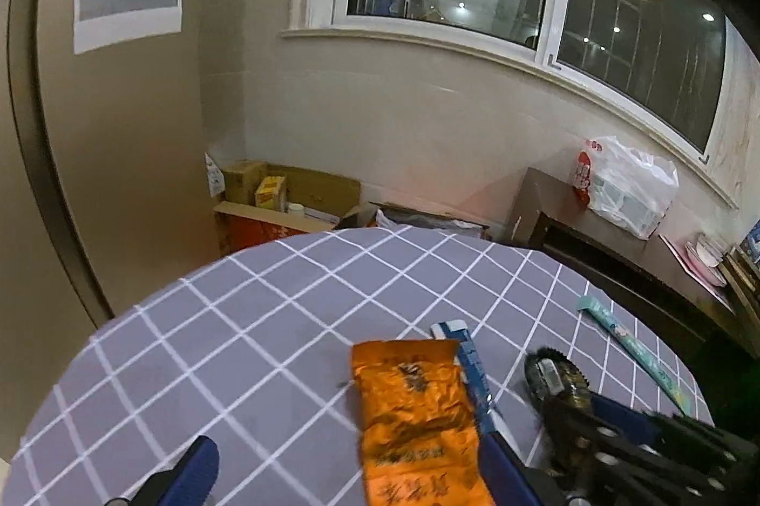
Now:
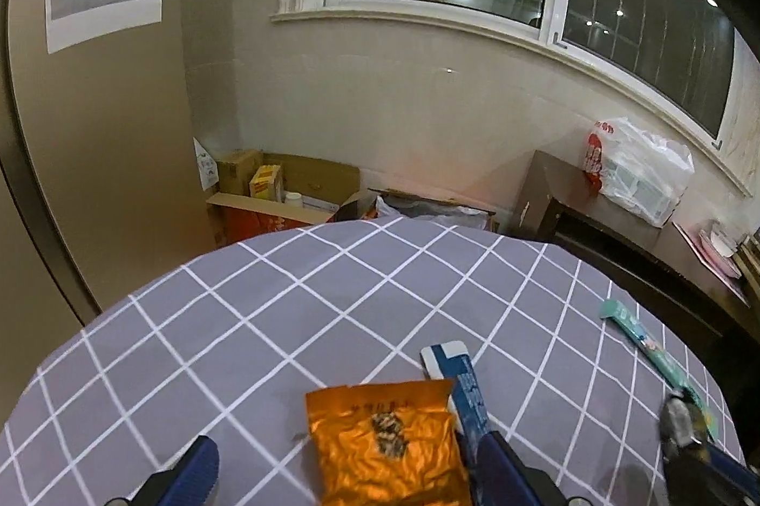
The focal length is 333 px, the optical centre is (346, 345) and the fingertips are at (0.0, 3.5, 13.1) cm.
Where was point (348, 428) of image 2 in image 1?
[384, 371]
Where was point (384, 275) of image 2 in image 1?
[399, 271]
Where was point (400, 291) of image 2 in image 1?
[412, 282]
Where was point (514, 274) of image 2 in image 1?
[503, 274]
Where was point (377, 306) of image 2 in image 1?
[395, 293]
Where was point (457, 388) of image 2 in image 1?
[461, 351]
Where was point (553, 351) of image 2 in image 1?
[535, 332]
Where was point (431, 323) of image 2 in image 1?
[438, 307]
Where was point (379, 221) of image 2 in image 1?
[389, 229]
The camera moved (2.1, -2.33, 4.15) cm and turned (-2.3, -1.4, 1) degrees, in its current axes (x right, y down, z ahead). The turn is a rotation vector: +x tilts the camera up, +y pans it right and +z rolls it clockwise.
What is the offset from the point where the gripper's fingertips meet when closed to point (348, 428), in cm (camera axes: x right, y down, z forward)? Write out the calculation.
In image 1: (384, 371)
Lens distortion: small
Corrected for the turn = (384, 371) rotated by (2.3, 1.4, -1) degrees = (393, 357)
Parallax in y = 357 - 428 = -71 px
Pixels from centre = 357 - 345 = 12 px
Depth = (focal length * move down - pixels from centre * move ahead) / parallax = (333 * (-2.33) - 12 * 4.15) / (-71) = (-775.89 - 49.8) / (-71) = -825.69 / (-71) = 11.6 cm
Right of the camera = (x - centre x) * depth / focal length = (348 - 346) * 11.6 / 333 = 0.1 cm
Down from the camera = (y - centre y) * depth / focal length = (428 - 345) * 11.6 / 333 = 2.9 cm
Offset = (right, down, depth) - fingertips = (0.1, 2.9, 11.6) - (0.0, 3.5, 13.1) = (0.1, -0.6, -1.5) cm
Between the fingers? yes
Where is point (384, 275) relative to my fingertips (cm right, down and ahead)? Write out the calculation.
In image 1: (399, 271)
Lens distortion: small
Corrected for the turn = (399, 271) rotated by (2.3, 1.4, -1) degrees = (407, 255)
Parallax in x = 407 - 384 = 23 px
Pixels from centre = 407 - 346 = 61 px
Depth = (focal length * move right - pixels from centre * move ahead) / parallax = (333 * 2.1 - 61 * 4.15) / 23 = (699.3 - 253.15) / 23 = 446.15 / 23 = 19.4 cm
Right of the camera = (x - centre x) * depth / focal length = (384 - 346) * 19.4 / 333 = 2.2 cm
Down from the camera = (y - centre y) * depth / focal length = (275 - 345) * 19.4 / 333 = -4.1 cm
Offset = (right, down, depth) - fingertips = (2.2, -4.1, 19.4) - (0.0, 3.5, 13.1) = (2.2, -7.6, 6.3) cm
Between the fingers? no
